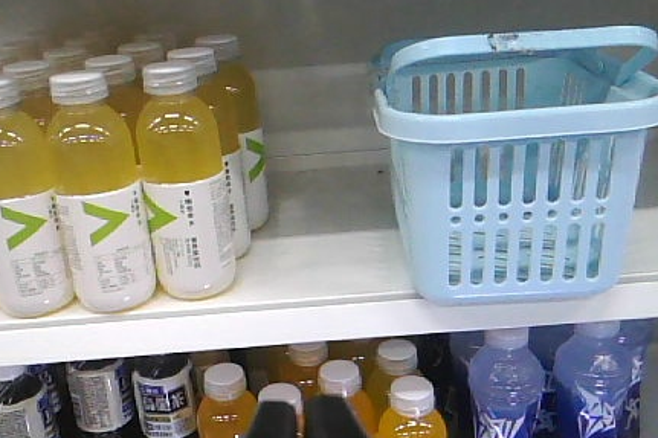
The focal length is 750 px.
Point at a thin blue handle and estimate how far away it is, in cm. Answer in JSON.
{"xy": [641, 37], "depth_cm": 48.4}
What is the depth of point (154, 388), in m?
0.750
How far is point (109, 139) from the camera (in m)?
0.557
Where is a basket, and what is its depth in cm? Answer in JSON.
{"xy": [516, 132], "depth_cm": 48.9}
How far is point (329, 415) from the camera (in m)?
0.113
